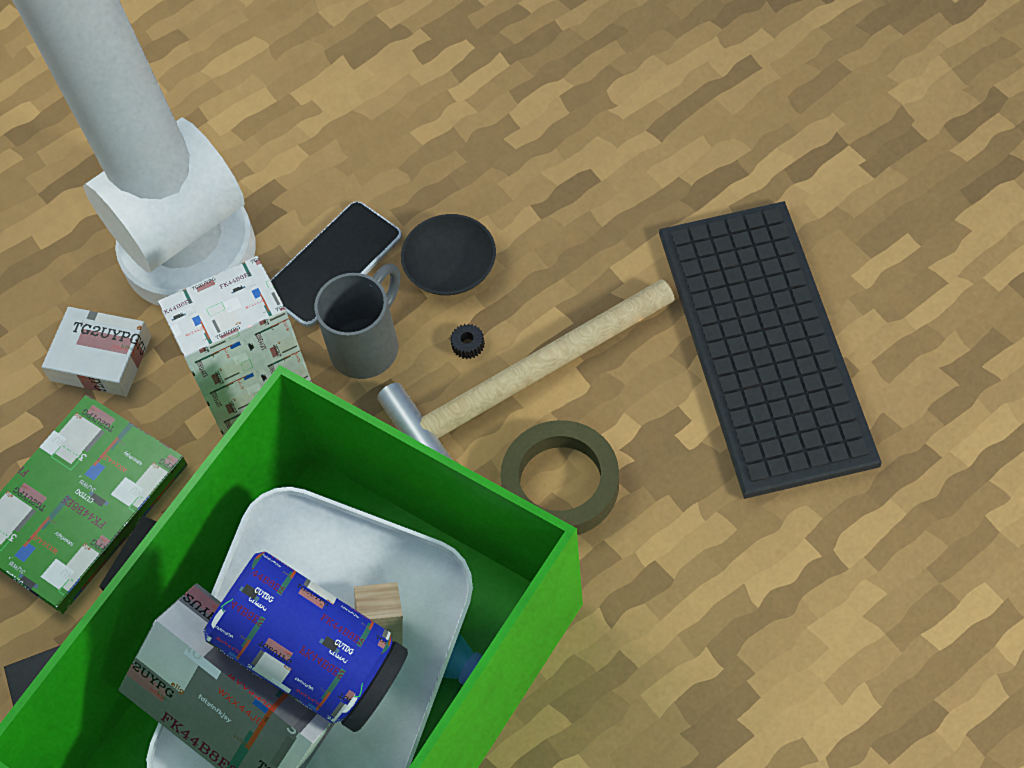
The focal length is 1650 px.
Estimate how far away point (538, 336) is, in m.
1.615
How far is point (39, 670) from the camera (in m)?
1.456
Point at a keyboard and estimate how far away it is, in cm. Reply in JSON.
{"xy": [768, 351], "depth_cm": 157.0}
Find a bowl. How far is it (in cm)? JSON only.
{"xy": [448, 254], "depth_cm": 166.3}
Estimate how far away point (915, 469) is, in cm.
152.0
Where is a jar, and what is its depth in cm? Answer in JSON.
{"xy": [306, 642], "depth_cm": 125.0}
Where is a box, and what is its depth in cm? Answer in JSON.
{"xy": [233, 337], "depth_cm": 145.0}
